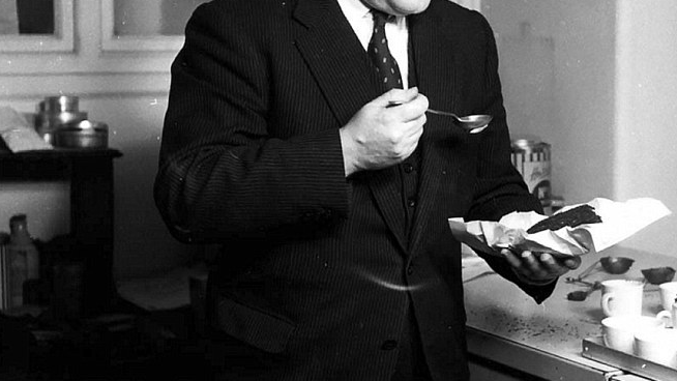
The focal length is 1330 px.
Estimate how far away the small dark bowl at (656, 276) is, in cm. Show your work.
Opposite edges: (642, 276), (676, 272)
Actual size ≈ 7.6 cm
Size in the image = sqrt((676 - 642)^2 + (276 - 272)^2) = 34 px
Depth = focal length * actual size / size in the image = 1330 * 7.6 / 34 = 297.3 cm
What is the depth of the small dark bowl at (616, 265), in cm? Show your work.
Opposite edges: (598, 261), (633, 264)
Actual size ≈ 8.3 cm
Size in the image = sqrt((633 - 598)^2 + (264 - 261)^2) = 35 px
Depth = focal length * actual size / size in the image = 1330 * 8.3 / 35 = 315.4 cm
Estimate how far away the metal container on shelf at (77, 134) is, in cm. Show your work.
Opposite edges: (53, 134), (109, 134)
Actual size ≈ 14.5 cm
Size in the image = 109 - 53 = 56 px
Depth = focal length * actual size / size in the image = 1330 * 14.5 / 56 = 344.4 cm
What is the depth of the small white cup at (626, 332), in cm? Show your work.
Opposite edges: (601, 324), (655, 324)
Actual size ≈ 9.6 cm
Size in the image = 655 - 601 = 54 px
Depth = focal length * actual size / size in the image = 1330 * 9.6 / 54 = 236.4 cm
